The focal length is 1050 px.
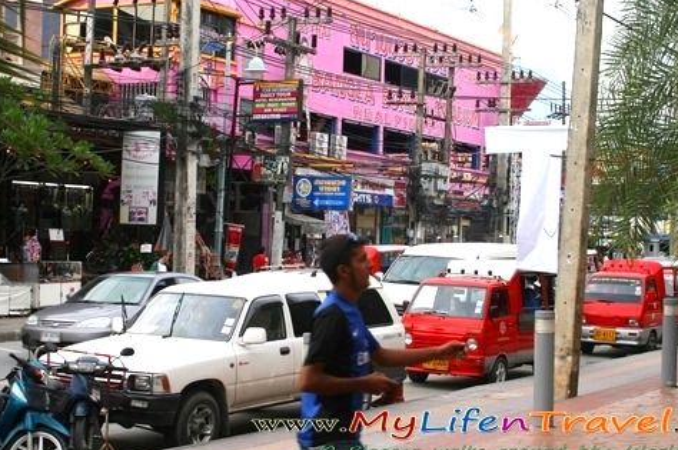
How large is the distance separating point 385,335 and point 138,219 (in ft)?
54.6

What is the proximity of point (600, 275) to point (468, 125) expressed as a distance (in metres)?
29.4

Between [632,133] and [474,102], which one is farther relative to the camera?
[474,102]

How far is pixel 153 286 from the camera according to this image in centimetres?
1615

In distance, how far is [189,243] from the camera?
84.1 ft

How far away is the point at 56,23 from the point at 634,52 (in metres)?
27.2

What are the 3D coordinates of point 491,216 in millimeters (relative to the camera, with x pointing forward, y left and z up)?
(41295, -6000, 338)

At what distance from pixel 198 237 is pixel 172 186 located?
2.85 meters

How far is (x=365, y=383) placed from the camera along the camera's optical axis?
4656 millimetres

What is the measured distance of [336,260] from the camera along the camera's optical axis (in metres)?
4.89

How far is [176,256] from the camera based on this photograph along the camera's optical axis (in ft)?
83.0

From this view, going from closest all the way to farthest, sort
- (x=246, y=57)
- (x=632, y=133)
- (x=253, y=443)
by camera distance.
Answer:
(x=253, y=443)
(x=632, y=133)
(x=246, y=57)

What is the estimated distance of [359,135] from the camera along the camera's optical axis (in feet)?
145

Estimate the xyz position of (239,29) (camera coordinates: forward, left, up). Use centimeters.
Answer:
(3725, 353, 696)

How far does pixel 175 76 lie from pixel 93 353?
22.6 metres

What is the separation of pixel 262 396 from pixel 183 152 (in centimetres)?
1543

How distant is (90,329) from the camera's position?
588 inches

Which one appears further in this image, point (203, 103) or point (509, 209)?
point (509, 209)

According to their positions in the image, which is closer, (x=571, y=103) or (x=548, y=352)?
(x=548, y=352)

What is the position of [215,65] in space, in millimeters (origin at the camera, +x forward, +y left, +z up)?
(35824, 4218, 5464)

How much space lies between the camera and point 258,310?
1120 centimetres

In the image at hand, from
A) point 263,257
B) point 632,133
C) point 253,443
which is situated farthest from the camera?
point 263,257

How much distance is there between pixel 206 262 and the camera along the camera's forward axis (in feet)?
97.5
